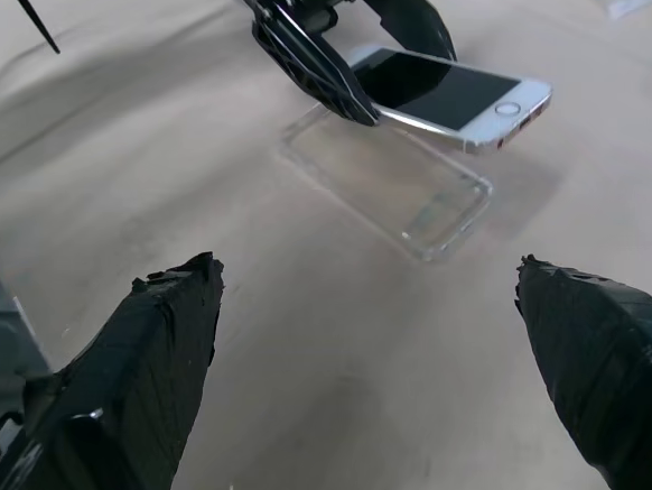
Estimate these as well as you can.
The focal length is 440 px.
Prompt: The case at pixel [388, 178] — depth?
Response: approx. 0.245 metres

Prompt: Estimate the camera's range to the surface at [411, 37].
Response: approx. 0.247 metres

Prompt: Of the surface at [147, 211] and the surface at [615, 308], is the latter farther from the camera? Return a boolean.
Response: false

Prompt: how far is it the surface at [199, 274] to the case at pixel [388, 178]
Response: approx. 0.173 metres

